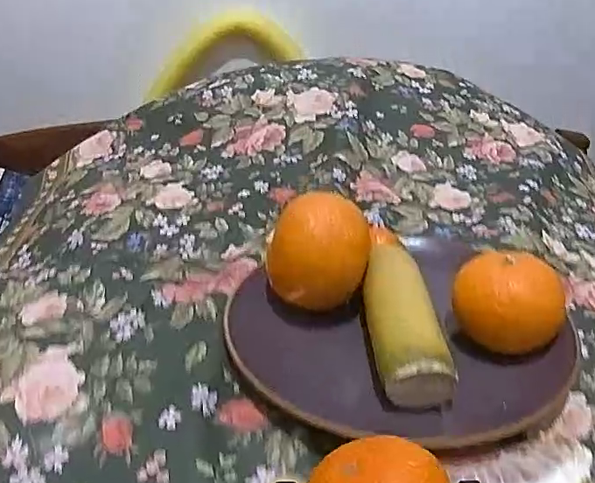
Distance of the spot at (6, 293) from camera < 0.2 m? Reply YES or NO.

NO.

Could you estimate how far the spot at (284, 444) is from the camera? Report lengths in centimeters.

22.3 cm.

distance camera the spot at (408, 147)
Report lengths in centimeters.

54.8 cm.

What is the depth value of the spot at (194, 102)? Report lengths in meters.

0.613 m.

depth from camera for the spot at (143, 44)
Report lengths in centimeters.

134.8 cm.

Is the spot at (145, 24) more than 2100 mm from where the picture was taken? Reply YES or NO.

NO.

